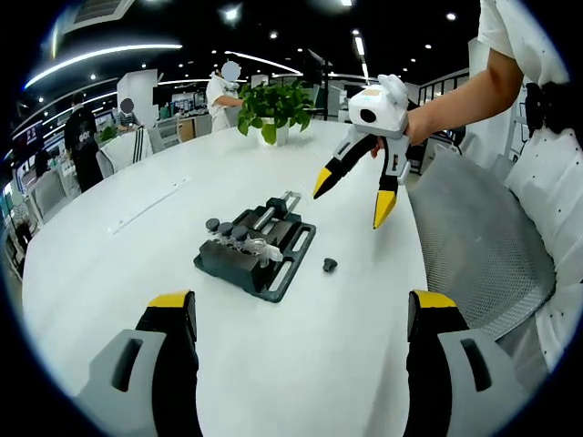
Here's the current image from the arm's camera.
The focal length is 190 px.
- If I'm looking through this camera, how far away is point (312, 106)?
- The depth is 75.6 cm.
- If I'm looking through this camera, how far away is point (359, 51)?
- The depth is 362.7 cm.
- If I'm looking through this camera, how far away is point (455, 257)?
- The depth is 21.3 cm.
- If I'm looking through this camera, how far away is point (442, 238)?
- The depth is 25.9 cm.
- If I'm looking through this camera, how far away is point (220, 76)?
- The depth is 128.4 cm.
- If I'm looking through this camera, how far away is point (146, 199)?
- The depth is 40.0 cm.
